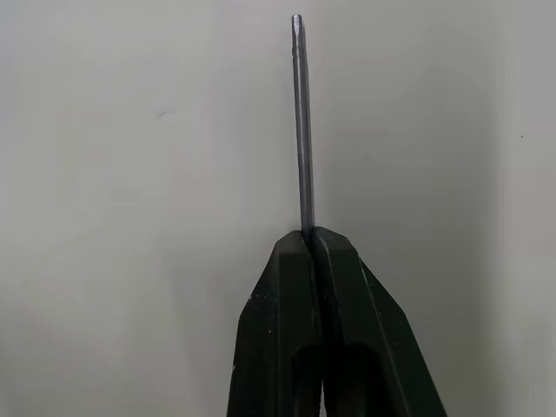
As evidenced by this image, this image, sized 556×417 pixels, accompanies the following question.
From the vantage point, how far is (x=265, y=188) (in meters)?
0.105

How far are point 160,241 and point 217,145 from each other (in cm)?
3.6

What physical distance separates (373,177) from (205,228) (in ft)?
0.178

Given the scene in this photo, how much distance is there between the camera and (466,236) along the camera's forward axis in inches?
4.24

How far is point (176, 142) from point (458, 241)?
93 mm

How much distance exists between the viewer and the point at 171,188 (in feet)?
0.348

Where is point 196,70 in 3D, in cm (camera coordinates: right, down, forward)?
(-2.2, -4.0, 9.9)

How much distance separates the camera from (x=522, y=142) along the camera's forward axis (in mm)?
103

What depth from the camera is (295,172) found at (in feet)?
0.340

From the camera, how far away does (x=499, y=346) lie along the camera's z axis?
113mm

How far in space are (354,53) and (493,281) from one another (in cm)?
8.5

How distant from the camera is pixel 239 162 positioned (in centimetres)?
10.4

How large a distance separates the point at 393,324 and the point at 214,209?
64mm

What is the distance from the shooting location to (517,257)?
10.9 cm

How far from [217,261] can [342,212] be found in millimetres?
43

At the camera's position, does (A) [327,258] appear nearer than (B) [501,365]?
Yes

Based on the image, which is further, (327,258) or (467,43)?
(467,43)

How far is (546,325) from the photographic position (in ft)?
0.371

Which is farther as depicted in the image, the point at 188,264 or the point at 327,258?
the point at 188,264

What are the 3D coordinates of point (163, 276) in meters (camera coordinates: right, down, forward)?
(-0.036, 0.022, 0.111)

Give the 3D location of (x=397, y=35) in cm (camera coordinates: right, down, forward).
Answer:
(3.5, -4.9, 9.6)
